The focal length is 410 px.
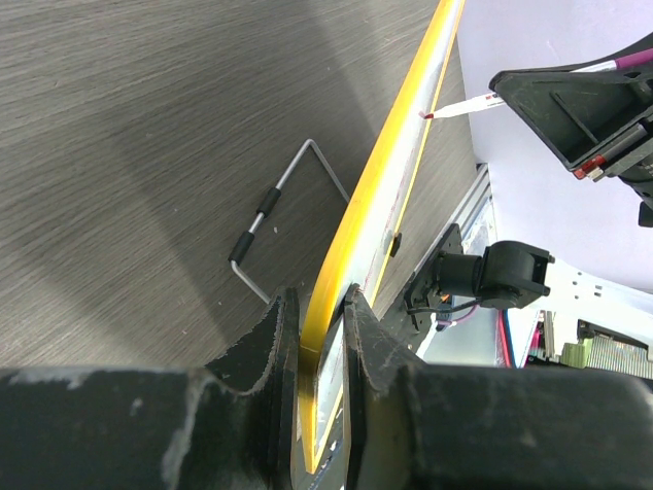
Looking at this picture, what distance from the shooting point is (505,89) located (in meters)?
0.279

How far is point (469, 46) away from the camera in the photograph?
0.675 meters

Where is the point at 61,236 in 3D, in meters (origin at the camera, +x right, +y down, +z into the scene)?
(-0.144, -0.005, 0.217)

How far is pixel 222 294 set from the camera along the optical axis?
1.001 feet

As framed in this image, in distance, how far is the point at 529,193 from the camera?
2.524ft

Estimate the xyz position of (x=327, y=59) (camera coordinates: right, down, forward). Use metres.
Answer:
(0.001, -0.178, 0.387)

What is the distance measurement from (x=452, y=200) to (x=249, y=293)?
1.470 feet

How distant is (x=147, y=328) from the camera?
0.259 meters

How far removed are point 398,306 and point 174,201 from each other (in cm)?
33.9

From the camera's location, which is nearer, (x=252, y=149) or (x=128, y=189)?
(x=128, y=189)

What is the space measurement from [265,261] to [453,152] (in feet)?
1.458

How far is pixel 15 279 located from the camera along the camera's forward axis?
0.664 ft

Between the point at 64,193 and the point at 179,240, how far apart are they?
0.246 feet

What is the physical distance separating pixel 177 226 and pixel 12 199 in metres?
0.092

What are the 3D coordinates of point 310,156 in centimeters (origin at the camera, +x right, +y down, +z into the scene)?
(-1.5, -8.2, 37.6)

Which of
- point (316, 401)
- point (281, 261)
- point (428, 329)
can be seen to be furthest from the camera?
point (428, 329)

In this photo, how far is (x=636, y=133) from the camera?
269 millimetres

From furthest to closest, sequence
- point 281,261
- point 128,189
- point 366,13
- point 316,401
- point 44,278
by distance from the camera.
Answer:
point 366,13 > point 281,261 > point 128,189 > point 44,278 > point 316,401

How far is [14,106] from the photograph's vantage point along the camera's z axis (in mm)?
198

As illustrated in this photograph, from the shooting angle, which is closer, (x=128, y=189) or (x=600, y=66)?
(x=128, y=189)

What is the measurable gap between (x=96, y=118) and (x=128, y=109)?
0.020 meters

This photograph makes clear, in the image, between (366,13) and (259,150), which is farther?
(366,13)

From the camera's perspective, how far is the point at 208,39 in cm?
28.3
